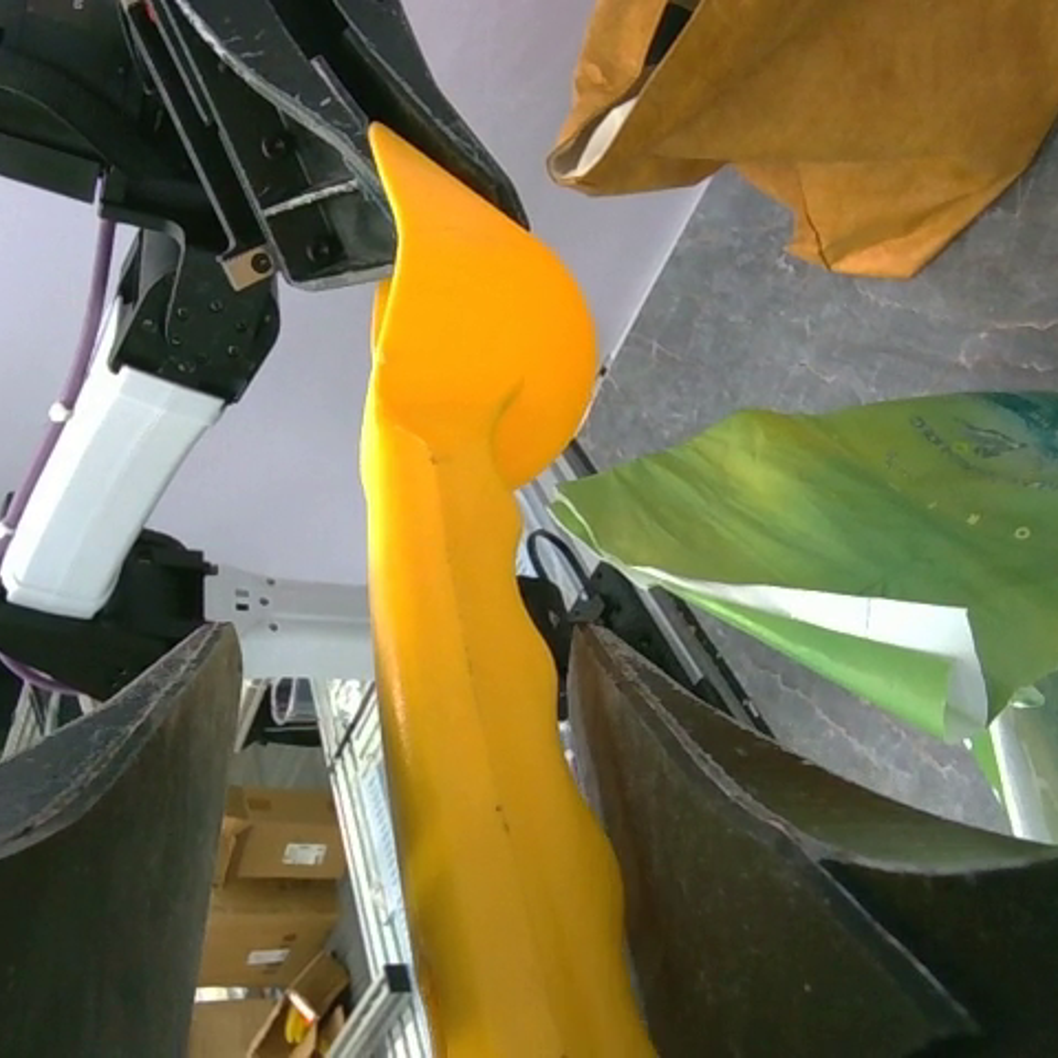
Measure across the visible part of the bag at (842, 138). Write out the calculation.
True size: about 25.6 cm
Opposite edges: (558, 138), (1043, 138)
Size in pixels = 1043 - 558 = 485 px
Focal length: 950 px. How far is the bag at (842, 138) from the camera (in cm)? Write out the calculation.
Distance = focal length * true size / size in pixels = 950 * 25.6 / 485 = 50.1 cm
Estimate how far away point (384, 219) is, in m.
0.23
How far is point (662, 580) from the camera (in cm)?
25.2
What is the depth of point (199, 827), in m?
0.12
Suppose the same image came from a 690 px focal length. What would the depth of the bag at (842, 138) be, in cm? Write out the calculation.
Distance = focal length * true size / size in pixels = 690 * 25.6 / 485 = 36.4 cm
